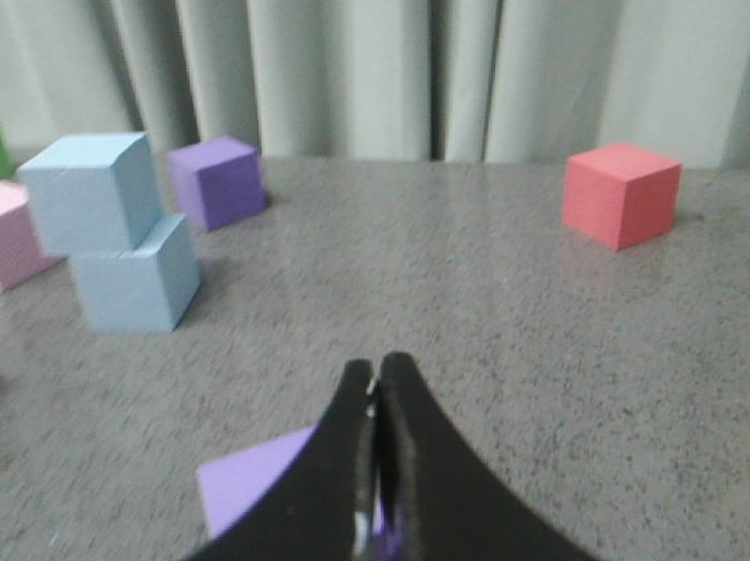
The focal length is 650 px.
### If you rotated the image a half turn, which side of the purple cube @ (217, 179) would the pink cube @ (621, 186) be on, right or left?
left

### Scanning the image from left to right, is the pink cube @ (621, 186) passed before the purple cube @ (217, 179)?
no

### Cutting away the image from the bottom up, is the pale blue block @ (140, 289) gone before the pink cube @ (621, 186)?
yes

### If I flick the pale blue block @ (140, 289) sideways toward whichever left-or-right border of the image is farthest, does it go right or left?
right

